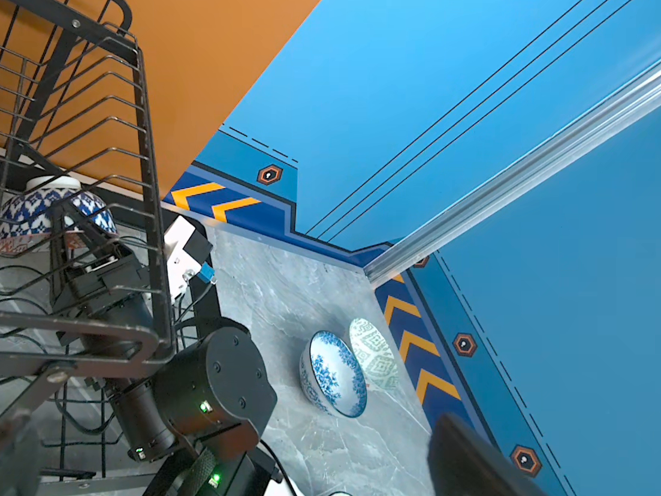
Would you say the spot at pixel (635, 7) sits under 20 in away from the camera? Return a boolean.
false
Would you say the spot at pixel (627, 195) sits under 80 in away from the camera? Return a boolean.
true
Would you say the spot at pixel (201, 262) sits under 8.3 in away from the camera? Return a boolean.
false
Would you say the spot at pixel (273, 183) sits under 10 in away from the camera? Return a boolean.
false
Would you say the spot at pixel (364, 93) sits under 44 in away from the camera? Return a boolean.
true
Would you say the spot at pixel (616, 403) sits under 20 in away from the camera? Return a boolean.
false
